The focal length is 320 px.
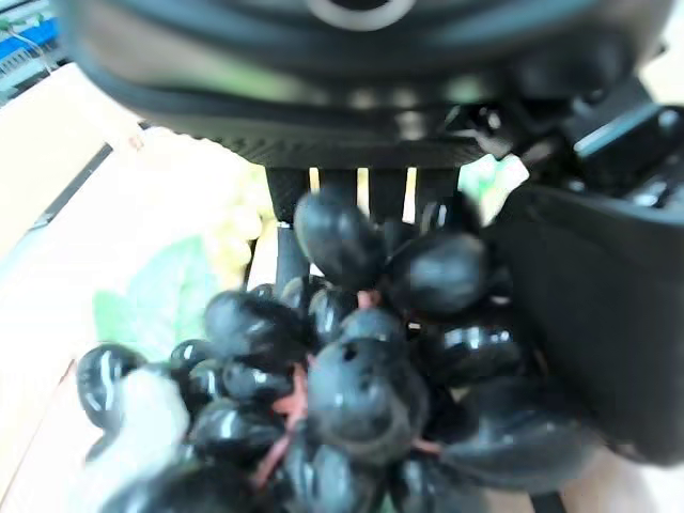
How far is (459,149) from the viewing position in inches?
3.01

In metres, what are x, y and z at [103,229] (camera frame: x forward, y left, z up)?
(0.254, 0.203, 0.029)

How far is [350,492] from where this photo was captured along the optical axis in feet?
0.19

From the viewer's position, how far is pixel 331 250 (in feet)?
0.25

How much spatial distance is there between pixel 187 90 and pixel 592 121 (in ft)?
0.23

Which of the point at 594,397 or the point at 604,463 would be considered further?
the point at 604,463

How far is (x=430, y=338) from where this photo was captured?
77mm

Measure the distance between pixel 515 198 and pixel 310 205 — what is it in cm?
4.7

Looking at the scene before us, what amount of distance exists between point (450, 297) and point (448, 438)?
29 millimetres

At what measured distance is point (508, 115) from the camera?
60 millimetres

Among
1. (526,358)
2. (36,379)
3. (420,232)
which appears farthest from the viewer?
(36,379)

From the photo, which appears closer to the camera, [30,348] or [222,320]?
[222,320]

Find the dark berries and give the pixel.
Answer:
(353, 374)

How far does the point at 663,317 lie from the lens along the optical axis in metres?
0.06

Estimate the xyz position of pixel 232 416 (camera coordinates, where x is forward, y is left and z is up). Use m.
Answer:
(0.065, 0.026, -0.030)

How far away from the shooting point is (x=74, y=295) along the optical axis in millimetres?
219

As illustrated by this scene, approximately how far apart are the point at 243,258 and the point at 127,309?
0.223 ft

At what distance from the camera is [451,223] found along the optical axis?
0.09 m
